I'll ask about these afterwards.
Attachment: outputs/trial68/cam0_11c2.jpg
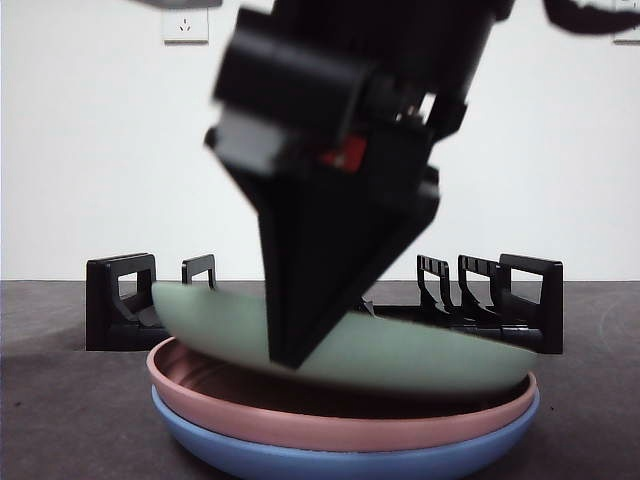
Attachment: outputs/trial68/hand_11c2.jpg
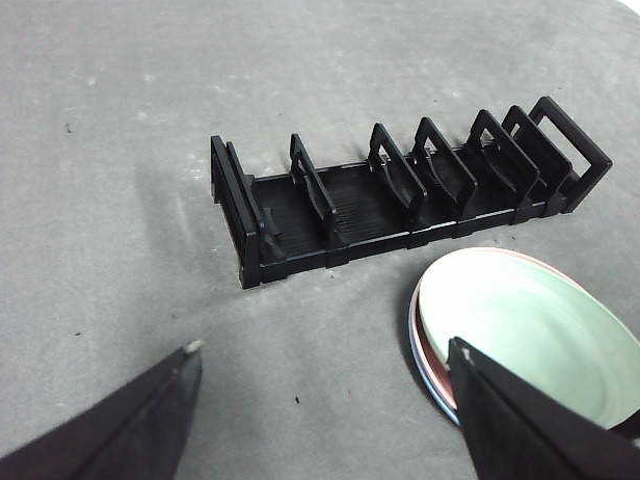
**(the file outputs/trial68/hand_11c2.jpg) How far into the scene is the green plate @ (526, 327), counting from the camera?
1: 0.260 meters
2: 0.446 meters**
2: 0.446 meters

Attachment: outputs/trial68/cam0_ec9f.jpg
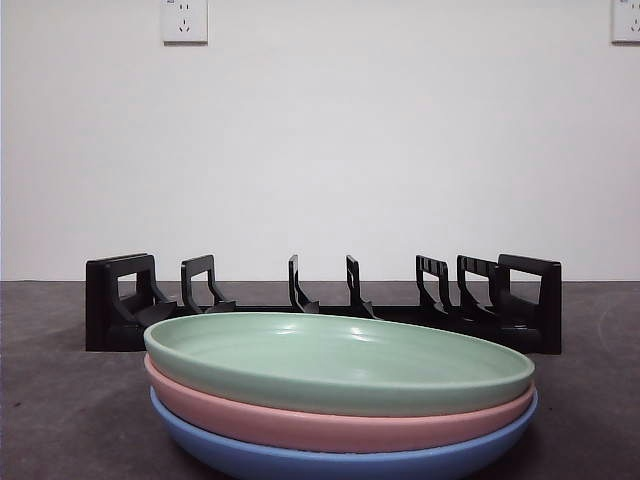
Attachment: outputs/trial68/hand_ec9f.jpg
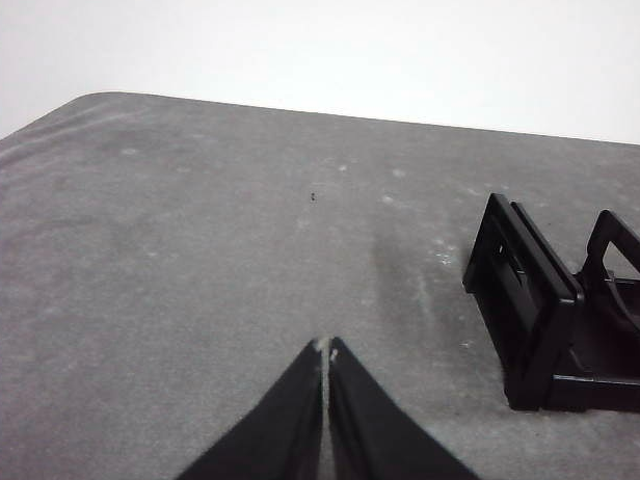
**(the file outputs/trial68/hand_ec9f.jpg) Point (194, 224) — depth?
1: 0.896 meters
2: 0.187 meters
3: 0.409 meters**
3: 0.409 meters

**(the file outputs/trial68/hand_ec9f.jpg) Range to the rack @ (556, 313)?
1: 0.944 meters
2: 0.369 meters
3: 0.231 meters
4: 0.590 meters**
3: 0.231 meters

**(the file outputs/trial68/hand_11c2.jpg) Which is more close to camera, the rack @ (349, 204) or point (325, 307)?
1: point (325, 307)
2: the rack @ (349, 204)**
1: point (325, 307)

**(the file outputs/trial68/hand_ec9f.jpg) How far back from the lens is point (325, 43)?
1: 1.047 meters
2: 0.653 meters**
2: 0.653 meters

